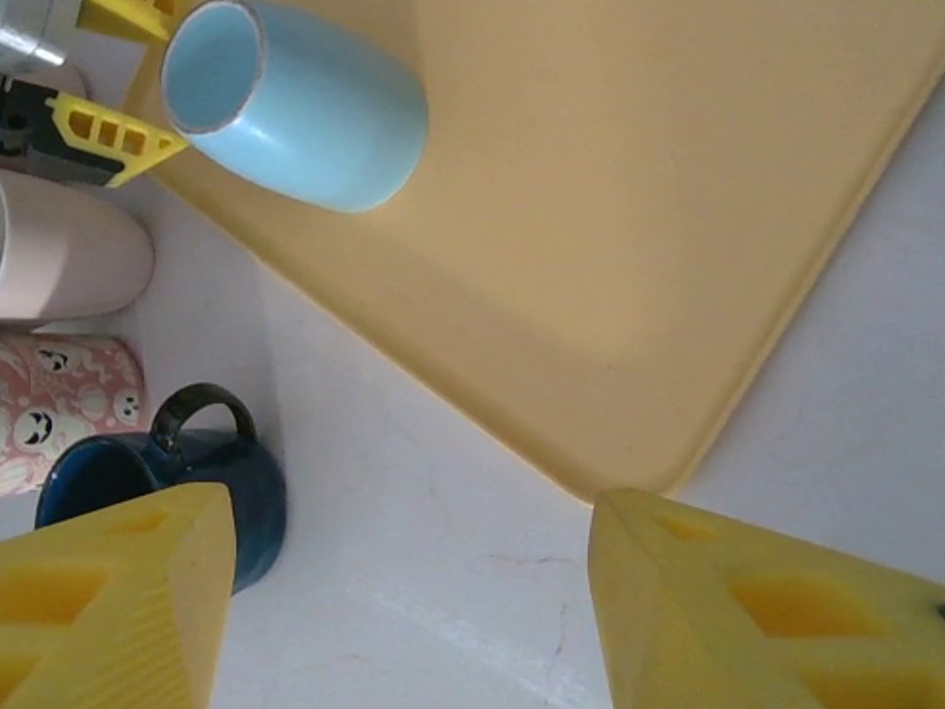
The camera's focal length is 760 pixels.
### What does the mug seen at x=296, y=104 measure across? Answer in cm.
approx. 7.5 cm

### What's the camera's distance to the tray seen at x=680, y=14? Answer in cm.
approx. 30.5 cm

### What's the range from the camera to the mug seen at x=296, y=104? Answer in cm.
approx. 30.1 cm

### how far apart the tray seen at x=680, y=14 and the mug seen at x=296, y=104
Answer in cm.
approx. 16.0 cm

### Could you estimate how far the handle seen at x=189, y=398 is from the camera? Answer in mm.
approx. 328 mm

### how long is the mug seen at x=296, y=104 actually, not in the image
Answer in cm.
approx. 12.2 cm

